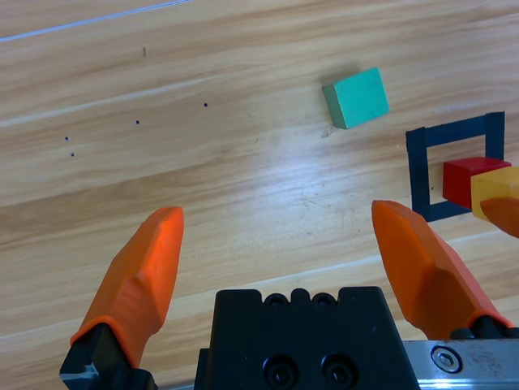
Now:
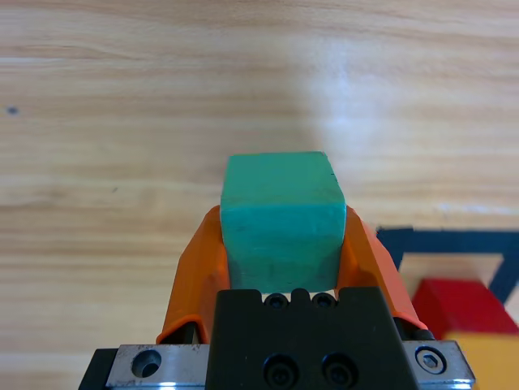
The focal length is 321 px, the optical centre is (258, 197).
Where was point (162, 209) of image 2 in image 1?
[283, 147]
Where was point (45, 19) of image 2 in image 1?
[226, 55]
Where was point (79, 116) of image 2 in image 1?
[239, 100]
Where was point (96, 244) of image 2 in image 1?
[245, 182]
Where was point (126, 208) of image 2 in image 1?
[263, 151]
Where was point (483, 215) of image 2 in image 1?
[462, 110]
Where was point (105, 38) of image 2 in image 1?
[252, 57]
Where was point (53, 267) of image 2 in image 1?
[218, 207]
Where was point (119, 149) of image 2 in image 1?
[259, 114]
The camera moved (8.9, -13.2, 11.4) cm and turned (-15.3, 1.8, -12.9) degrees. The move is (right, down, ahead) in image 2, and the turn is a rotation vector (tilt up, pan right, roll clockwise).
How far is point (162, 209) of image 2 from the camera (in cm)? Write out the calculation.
Match in image 1: (283, 147)
Lens distortion: small
Corrected for the turn = (283, 147) rotated by (15.3, -1.8, 12.9) degrees = (296, 61)
Disparity in y = 61 - 209 = -148 px
Pixels from centre = 61 - 197 = -136 px
Depth = (focal length * move down - pixels from centre * move ahead) / disparity = (321 * (-13.2) - (-136) * 11.4) / (-148) = (-4237.2 - (-1550.4)) / (-148) = -2686.8 / (-148) = 18.2 cm
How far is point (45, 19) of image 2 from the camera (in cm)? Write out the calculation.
Match in image 1: (226, 55)
Lens distortion: small
Corrected for the turn = (226, 55) rotated by (15.3, -1.8, 12.9) degrees = (258, -70)
Disparity in x = 258 - 45 = 213 px
Pixels from centre = 258 - 258 = 0 px
Depth = (focal length * move right - pixels from centre * move ahead) / disparity = (321 * 8.9 - 0 * 11.4) / 213 = (2856.9 - 0) / 213 = 2856.9 / 213 = 13.4 cm
